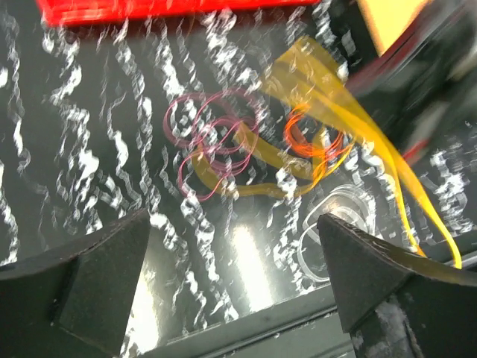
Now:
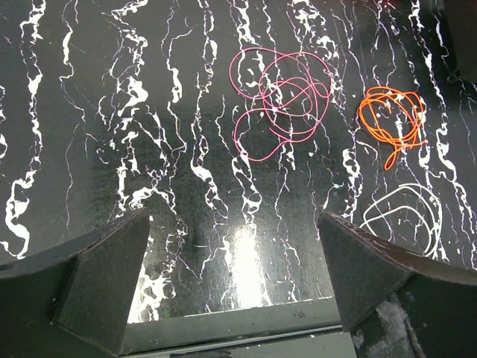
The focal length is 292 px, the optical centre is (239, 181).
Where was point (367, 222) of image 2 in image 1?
[310, 228]
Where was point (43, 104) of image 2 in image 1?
[10, 194]
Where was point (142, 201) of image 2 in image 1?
hidden
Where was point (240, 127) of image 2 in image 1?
[183, 173]
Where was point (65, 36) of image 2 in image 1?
[15, 129]
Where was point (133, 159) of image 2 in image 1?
[96, 223]
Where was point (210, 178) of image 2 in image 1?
[165, 224]
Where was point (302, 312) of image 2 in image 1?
[267, 317]
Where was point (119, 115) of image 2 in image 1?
[77, 189]
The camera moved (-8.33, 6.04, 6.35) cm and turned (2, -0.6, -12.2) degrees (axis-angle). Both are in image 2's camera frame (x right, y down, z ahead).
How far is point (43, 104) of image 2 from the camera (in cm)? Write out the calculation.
In image 1: (10, 194)
Lens distortion: small
With the camera's turn undone = (10, 194) rotated by (-2, 0.6, 12.2) degrees = (16, 156)
Shift in y = 156 - 104 = 52 px
Pixels from centre = 156 - 181 = -25 px
Depth = (focal length × move down - pixels from centre × move ahead) / shift = (292 × 6.04 - (-25) × 6.35) / 52 = (1763.68 - (-158.75)) / 52 = 1922.43 / 52 = 37.0 cm
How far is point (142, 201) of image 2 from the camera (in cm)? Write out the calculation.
In image 1: hidden, so can't triangulate
Depth by eye ≈ 36.2 cm
